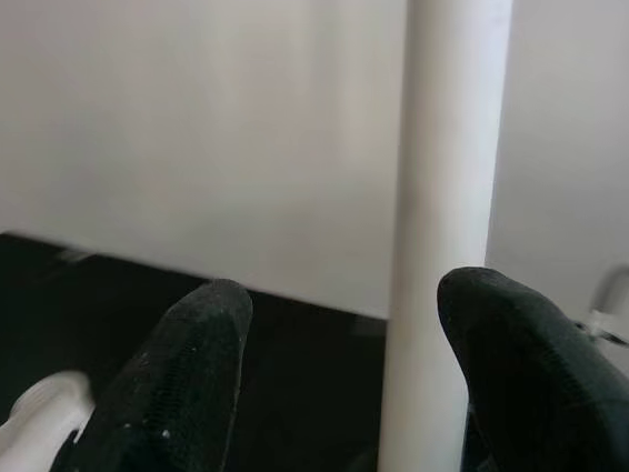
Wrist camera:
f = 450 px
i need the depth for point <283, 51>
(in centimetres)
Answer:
45.8 centimetres or so.
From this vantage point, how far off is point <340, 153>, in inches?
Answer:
It's about 19.1 inches away.
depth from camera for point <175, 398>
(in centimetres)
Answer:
Approximately 6.2 centimetres.
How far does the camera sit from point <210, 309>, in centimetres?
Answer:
8.2 centimetres, roughly.
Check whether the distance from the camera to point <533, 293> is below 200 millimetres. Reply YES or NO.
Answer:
YES
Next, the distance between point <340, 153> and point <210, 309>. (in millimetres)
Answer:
My estimate is 418 millimetres.
